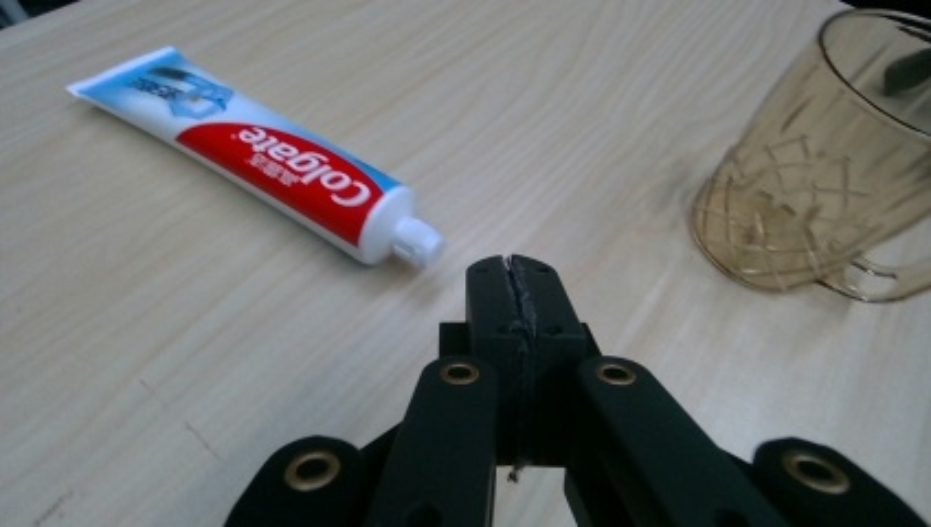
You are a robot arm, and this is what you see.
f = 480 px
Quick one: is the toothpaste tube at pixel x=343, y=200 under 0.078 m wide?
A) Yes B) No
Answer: A) Yes
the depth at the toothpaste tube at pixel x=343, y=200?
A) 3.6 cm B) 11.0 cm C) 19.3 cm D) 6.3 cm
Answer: C) 19.3 cm
